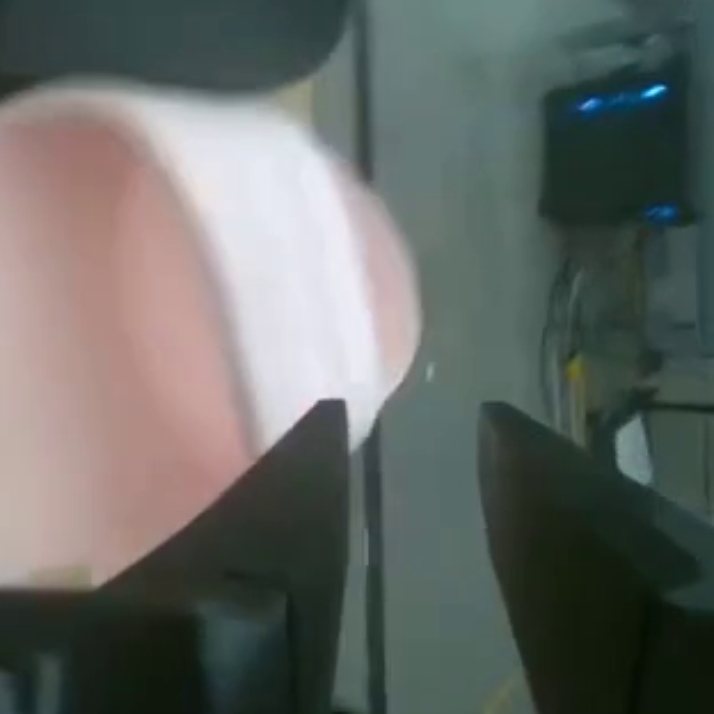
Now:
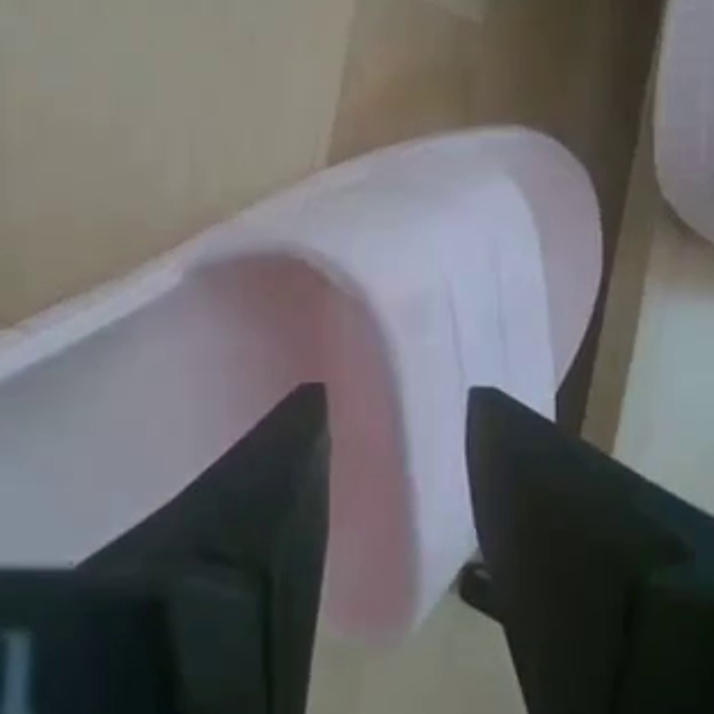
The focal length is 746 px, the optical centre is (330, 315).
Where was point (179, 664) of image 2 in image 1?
on the gripper
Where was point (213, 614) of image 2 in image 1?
on the gripper
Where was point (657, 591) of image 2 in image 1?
on the gripper
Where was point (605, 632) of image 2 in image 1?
on the gripper
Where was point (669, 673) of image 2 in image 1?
on the gripper
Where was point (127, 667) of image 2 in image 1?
on the gripper
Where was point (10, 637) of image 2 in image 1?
on the gripper
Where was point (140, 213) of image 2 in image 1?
out of view
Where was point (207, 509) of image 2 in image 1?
on the gripper
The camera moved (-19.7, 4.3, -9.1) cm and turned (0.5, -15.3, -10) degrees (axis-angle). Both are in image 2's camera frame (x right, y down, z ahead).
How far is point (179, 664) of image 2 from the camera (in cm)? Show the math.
Match in image 1: it moves with the camera, so can't triangulate
Estimated depth ≈ 3.6 cm
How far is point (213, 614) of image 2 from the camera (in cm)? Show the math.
Match in image 1: it moves with the camera, so can't triangulate
Estimated depth ≈ 4.3 cm
